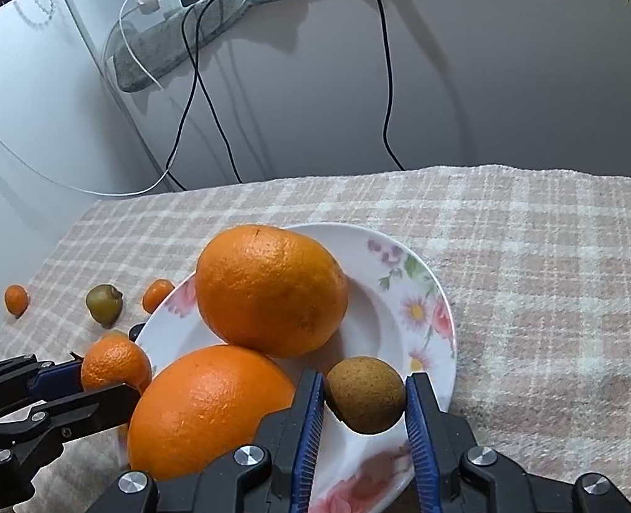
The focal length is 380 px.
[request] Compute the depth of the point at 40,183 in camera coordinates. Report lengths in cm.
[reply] About 47.7 cm from the camera.
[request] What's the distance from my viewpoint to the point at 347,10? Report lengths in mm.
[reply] Approximately 347 mm.
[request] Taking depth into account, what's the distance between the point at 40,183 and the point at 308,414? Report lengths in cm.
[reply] approx 59.6 cm
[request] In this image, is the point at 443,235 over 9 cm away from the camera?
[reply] yes
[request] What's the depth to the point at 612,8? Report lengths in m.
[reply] 0.216 m or so.
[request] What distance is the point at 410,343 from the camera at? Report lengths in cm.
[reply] The camera is 15.6 cm from the point at 410,343.
